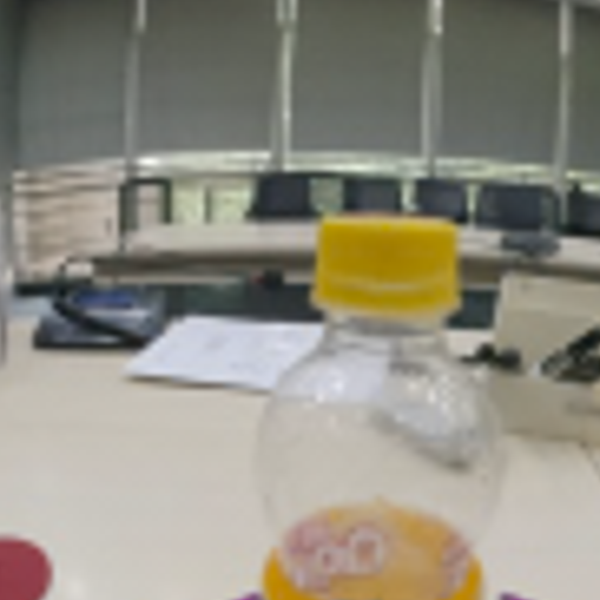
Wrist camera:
The point at (9, 524) has a depth from the camera of 356 millimetres.
Measured from the camera, the point at (95, 227) sits behind the point at (445, 405) by 5277 millimetres.
The 3D distance between the point at (234, 352) and the point at (557, 181) comes to 5589 millimetres.
